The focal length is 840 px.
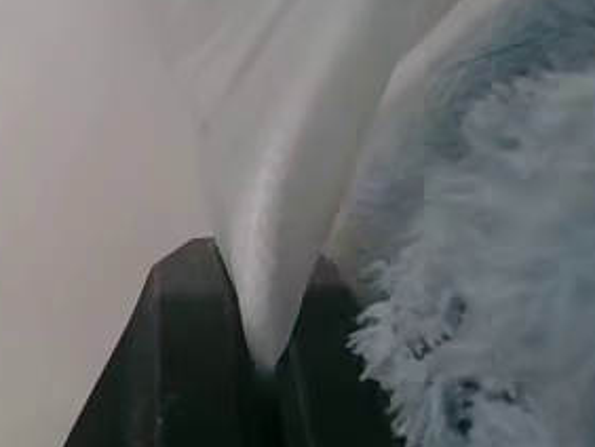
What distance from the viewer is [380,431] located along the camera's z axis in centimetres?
6.3

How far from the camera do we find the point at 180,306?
0.229 feet

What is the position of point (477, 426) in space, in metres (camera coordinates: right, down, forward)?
(0.013, 0.015, 0.063)

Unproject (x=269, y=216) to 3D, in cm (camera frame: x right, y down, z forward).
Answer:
(-0.3, -0.1, 7.5)

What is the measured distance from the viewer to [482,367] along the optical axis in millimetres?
65

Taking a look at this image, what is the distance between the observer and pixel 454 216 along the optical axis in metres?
0.073

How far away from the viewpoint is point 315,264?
0.075m

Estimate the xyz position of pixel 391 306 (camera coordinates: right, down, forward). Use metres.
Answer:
(0.007, 0.007, 0.070)

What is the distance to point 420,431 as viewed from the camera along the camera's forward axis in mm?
64

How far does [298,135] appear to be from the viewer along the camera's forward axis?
0.272 ft

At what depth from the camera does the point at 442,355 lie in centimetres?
6.6

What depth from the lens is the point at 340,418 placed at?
0.063 m
